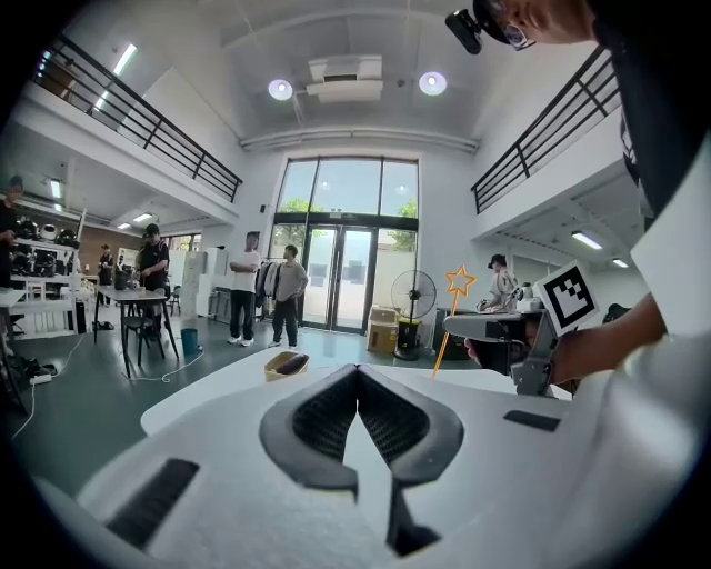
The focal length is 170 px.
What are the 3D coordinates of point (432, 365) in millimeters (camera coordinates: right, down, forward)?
(1269, 1360, 2474)

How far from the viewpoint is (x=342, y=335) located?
3.693 meters

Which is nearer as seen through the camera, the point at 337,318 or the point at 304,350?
the point at 304,350

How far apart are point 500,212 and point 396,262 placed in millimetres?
2441

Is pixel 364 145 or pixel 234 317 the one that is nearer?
pixel 234 317

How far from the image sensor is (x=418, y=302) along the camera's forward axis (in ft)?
11.562

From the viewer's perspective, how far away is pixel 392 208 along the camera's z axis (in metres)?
3.911

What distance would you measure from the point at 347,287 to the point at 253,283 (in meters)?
2.087

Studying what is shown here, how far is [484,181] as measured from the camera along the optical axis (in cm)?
303.0

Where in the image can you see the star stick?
(451, 318)

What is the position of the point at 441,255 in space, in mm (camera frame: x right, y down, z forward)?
(1924, -630, 3506)

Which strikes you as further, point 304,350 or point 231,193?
point 231,193

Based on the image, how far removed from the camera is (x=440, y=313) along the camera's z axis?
9.429 ft

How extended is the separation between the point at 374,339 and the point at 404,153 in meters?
4.642

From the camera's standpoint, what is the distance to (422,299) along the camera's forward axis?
11.536ft

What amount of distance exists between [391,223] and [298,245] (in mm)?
2365

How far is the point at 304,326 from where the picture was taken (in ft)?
12.951

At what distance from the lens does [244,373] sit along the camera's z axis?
461 millimetres
